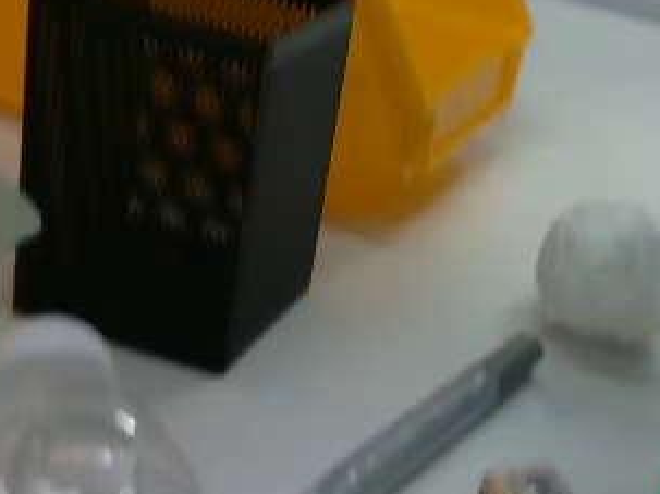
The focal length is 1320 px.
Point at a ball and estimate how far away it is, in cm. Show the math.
Pixel: (600, 266)
Edge pixels: (551, 223), (658, 334)
Span in the image = sqrt((658 - 551)**2 + (334 - 223)**2) = 154 px
Real span ~ 5.3 cm
Depth = focal length * real span / span in the image = 1320 * 5.3 / 154 = 45.4 cm
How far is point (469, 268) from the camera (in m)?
0.503
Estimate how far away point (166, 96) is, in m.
0.371
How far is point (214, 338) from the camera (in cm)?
39.6
